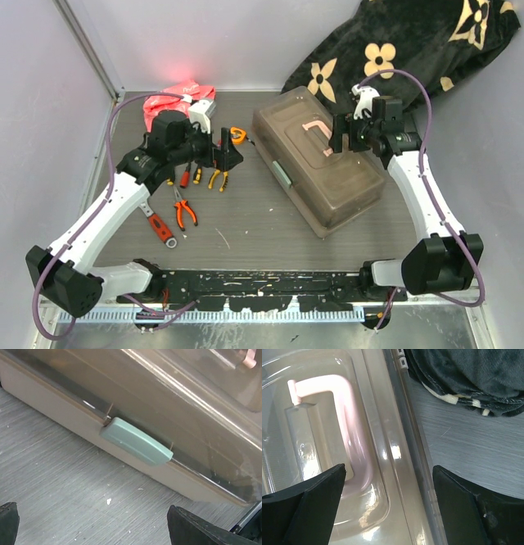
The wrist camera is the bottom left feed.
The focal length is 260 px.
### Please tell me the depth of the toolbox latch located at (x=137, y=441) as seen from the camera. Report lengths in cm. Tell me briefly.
The toolbox latch located at (x=137, y=441) has a depth from the camera of 31.2 cm.

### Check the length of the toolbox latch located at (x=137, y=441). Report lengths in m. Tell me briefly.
The longest visible dimension of the toolbox latch located at (x=137, y=441) is 0.090 m.

